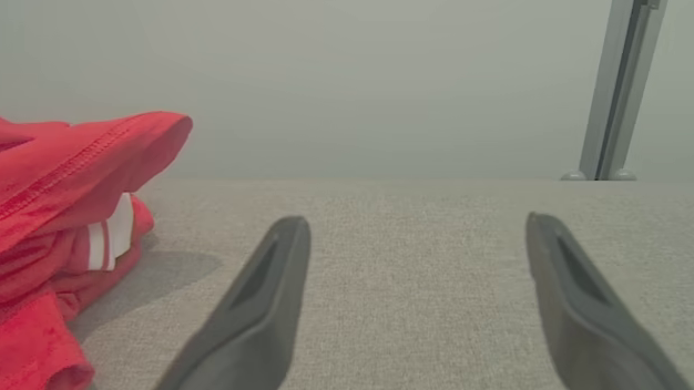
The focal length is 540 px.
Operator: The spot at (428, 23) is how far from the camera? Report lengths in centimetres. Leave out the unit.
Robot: 65.6
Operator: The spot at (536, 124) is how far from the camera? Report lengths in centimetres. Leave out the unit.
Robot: 71.3
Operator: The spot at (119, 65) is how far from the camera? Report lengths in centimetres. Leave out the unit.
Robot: 69.6
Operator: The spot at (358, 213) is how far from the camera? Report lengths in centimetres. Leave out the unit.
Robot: 40.4
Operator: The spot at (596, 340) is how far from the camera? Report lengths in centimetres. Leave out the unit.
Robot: 7.0
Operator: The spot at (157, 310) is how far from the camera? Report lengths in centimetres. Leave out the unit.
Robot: 31.0
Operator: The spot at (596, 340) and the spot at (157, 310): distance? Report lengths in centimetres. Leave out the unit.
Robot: 27.8
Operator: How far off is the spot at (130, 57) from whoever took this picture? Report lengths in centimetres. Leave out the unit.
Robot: 69.1
